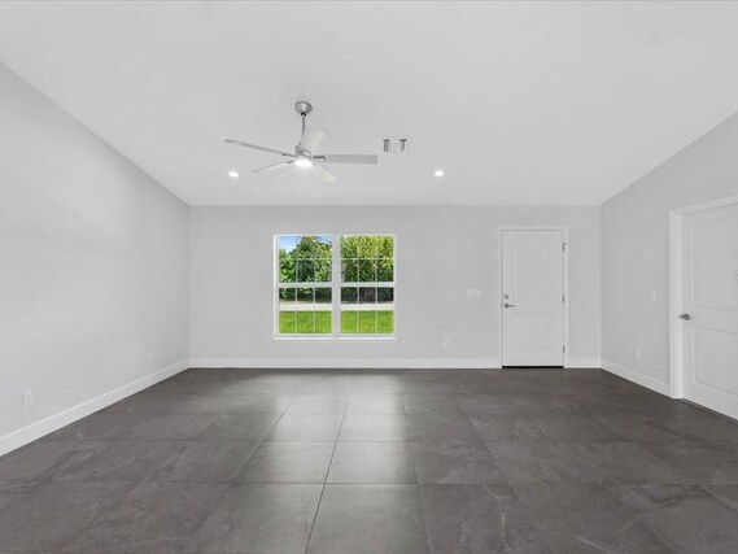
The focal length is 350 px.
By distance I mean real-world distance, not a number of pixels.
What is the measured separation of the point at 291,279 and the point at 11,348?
319 centimetres

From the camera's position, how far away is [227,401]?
158 inches

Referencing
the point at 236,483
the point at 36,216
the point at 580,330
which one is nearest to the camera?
the point at 236,483

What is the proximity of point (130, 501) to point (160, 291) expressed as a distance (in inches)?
125

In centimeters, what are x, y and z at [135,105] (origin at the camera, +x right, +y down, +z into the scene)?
(-214, -157, 331)

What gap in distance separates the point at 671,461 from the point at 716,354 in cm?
169

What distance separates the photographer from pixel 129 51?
2.73 meters

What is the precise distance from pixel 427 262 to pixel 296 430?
3097 millimetres

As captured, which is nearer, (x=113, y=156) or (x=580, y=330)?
(x=113, y=156)

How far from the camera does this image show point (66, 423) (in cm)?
342

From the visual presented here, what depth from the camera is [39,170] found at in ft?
10.4

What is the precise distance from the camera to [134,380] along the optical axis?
433 centimetres

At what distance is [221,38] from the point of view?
2.58m

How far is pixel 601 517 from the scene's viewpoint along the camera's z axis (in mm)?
1954

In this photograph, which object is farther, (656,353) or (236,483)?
(656,353)

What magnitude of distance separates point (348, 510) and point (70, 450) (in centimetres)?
242

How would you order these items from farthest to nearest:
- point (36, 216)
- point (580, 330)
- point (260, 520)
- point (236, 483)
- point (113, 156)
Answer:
point (580, 330) → point (113, 156) → point (36, 216) → point (236, 483) → point (260, 520)

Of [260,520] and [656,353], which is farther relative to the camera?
[656,353]

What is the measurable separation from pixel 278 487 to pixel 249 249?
12.6ft

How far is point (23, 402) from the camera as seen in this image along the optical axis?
9.99 feet

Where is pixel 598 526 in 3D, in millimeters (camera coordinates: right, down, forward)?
(1276, 1381, 1882)

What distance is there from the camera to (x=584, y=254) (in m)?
5.21

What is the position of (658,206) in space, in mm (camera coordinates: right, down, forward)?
(3506, -849, 4074)
